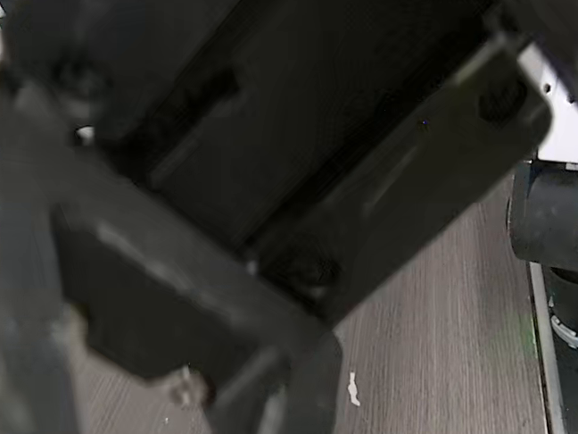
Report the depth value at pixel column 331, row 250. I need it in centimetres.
Roughly 9.8 centimetres from the viewpoint.
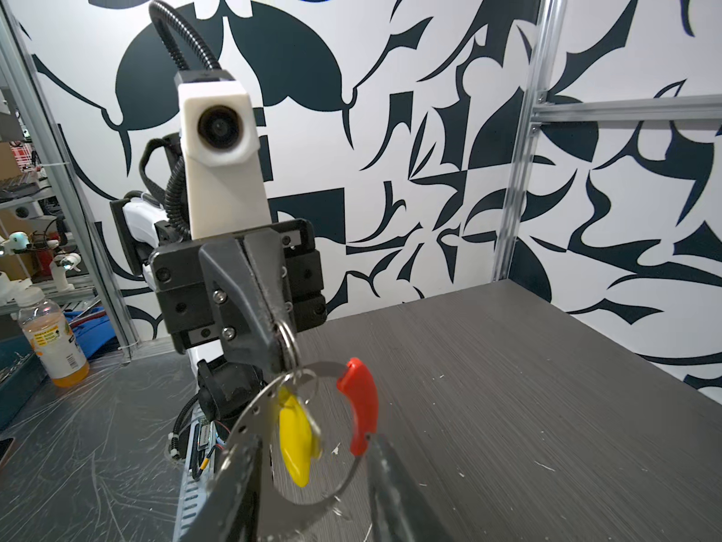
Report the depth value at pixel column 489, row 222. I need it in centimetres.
Roughly 91.9 centimetres from the viewpoint.
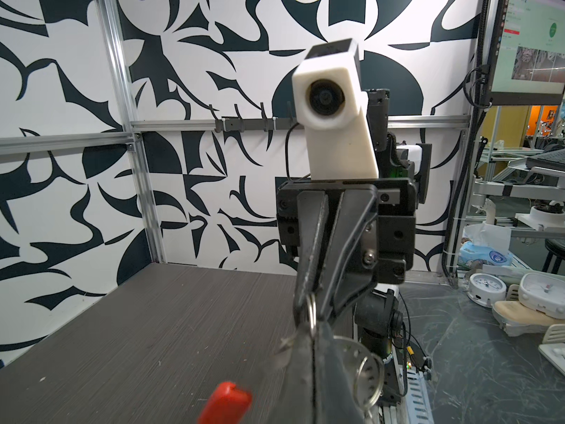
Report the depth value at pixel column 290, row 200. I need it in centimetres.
Roughly 16.9 centimetres from the viewpoint.
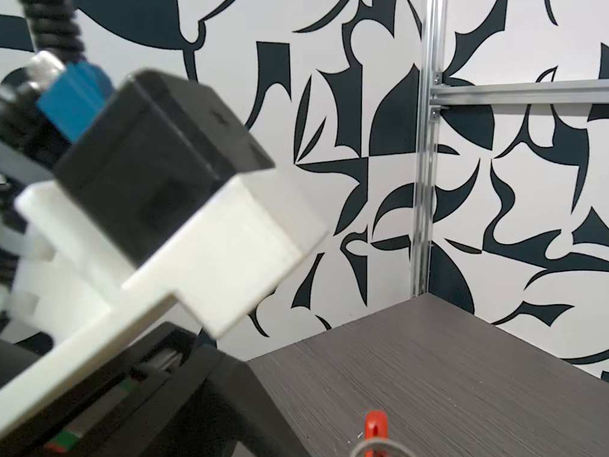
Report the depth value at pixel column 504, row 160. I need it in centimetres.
Roughly 70.9 centimetres from the viewpoint.
